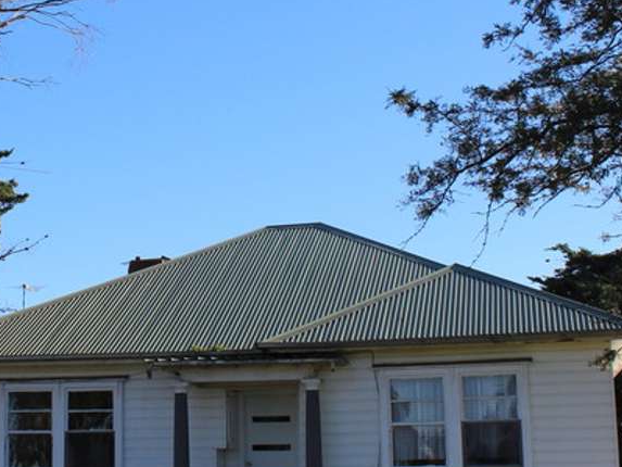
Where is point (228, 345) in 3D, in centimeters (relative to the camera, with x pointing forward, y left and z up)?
(1709, 119, -160)

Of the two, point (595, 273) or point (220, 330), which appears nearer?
point (220, 330)

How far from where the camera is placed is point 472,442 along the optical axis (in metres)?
16.4

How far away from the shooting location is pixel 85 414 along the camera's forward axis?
17.7 metres

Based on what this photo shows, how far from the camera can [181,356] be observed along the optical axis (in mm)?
16624

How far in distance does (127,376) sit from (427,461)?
4457mm

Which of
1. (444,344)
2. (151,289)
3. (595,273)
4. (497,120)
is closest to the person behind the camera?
(497,120)

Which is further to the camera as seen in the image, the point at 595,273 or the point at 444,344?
the point at 595,273

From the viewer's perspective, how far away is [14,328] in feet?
61.6

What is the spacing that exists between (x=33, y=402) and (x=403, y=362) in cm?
563

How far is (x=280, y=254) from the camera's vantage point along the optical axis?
68.2 ft

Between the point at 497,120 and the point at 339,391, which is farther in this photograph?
the point at 339,391

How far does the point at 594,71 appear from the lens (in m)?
13.1

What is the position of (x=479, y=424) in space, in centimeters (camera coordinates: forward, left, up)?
(1645, -220, -253)

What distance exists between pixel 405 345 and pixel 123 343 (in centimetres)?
421

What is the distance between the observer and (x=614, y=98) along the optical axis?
1260 cm

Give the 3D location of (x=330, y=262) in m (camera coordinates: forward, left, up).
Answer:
(20.20, -0.30, -0.47)

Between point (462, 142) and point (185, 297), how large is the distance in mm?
7435

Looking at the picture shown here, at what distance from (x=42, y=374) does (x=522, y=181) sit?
812 centimetres

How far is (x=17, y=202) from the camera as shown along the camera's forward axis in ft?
151

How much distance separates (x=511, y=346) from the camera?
1633 cm

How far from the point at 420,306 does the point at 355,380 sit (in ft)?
4.79

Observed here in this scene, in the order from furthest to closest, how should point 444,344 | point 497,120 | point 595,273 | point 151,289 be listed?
1. point 595,273
2. point 151,289
3. point 444,344
4. point 497,120
